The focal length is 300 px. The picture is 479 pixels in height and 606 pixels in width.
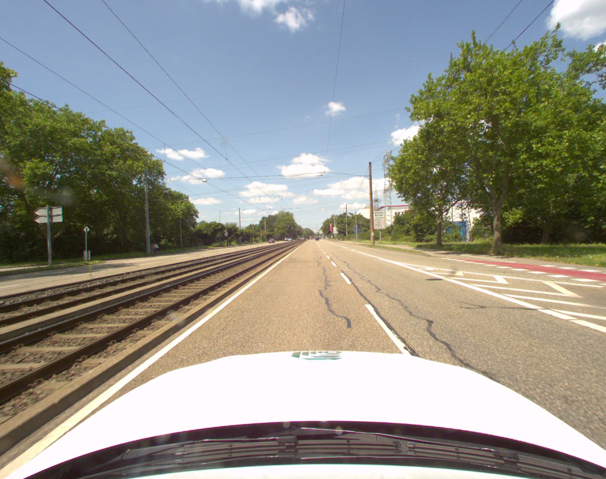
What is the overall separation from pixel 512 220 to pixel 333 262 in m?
25.4

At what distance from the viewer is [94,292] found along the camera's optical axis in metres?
11.0

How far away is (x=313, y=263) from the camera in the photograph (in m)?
17.5

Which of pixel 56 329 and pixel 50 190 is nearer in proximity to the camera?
pixel 56 329

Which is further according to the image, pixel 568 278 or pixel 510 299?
pixel 568 278

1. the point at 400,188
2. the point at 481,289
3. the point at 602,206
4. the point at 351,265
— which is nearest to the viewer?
the point at 481,289

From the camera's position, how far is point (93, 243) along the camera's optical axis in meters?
42.2

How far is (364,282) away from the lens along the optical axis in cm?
1003

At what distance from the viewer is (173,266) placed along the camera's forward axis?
19256 millimetres

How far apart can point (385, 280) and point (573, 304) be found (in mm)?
4954

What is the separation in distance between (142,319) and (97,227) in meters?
39.0

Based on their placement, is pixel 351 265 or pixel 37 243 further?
pixel 37 243

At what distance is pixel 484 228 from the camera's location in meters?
37.4

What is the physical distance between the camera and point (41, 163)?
102 ft

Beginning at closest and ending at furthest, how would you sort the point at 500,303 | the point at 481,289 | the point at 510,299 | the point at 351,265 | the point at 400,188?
1. the point at 500,303
2. the point at 510,299
3. the point at 481,289
4. the point at 351,265
5. the point at 400,188

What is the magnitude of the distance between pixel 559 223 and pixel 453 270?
35335 millimetres

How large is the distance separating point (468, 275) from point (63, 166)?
44050mm

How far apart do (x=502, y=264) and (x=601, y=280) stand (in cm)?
529

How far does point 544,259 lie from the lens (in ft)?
50.3

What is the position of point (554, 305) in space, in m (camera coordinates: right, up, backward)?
(5.29, -1.37, -6.23)

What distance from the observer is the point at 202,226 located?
70.0m

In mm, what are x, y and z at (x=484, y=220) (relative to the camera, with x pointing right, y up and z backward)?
(22811, 2311, -37398)

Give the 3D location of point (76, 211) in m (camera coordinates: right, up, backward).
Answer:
(-28.11, 3.43, -38.96)
